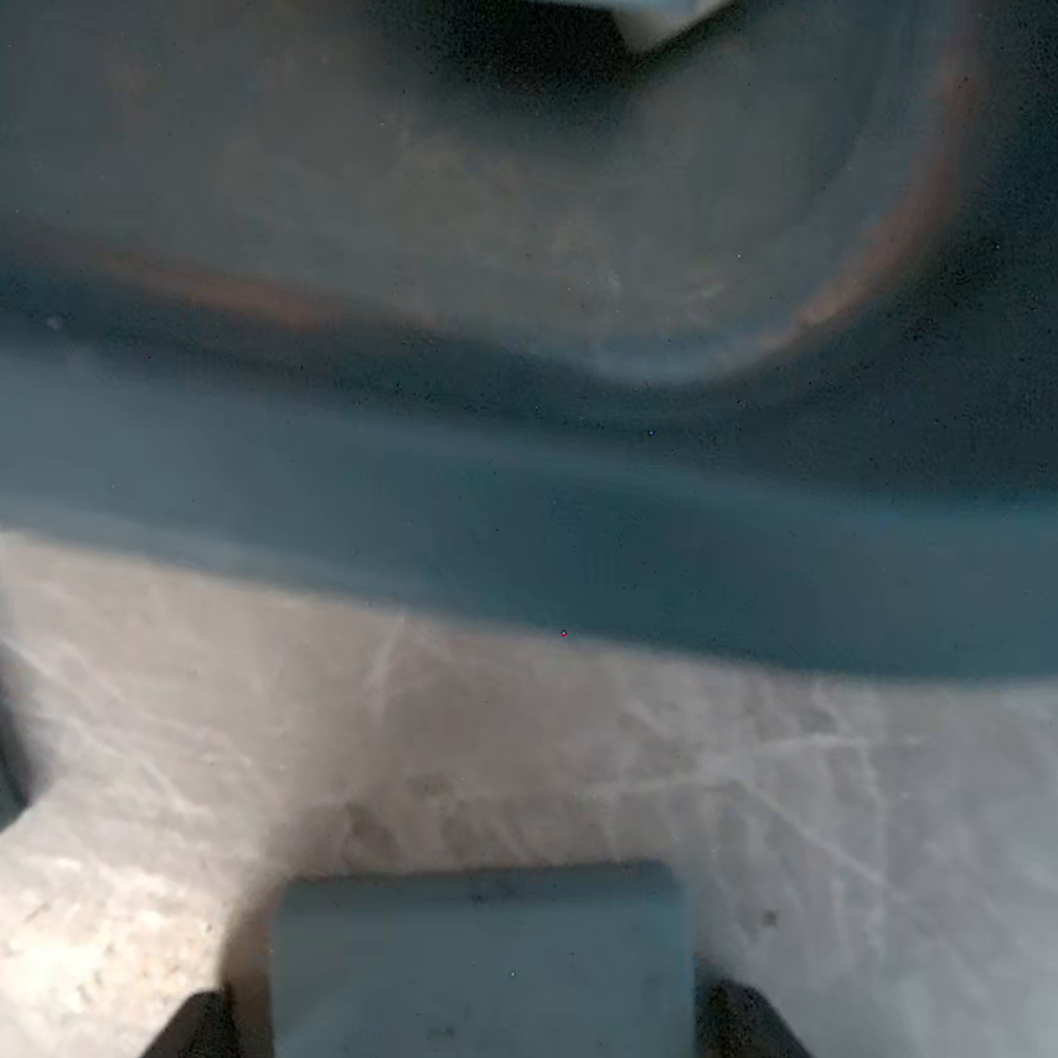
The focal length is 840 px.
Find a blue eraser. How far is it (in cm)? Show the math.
Location: (481, 1005)
Edges: (273, 1018), (695, 998)
Size in pixels = sqrt((695 - 273)^2 + (1018 - 998)^2) = 422 px
Actual size ≈ 4.5 cm
Depth = focal length * actual size / size in pixels = 840 * 4.5 / 422 = 9.0 cm
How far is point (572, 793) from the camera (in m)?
0.096
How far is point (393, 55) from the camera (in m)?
0.085
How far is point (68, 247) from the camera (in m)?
0.086
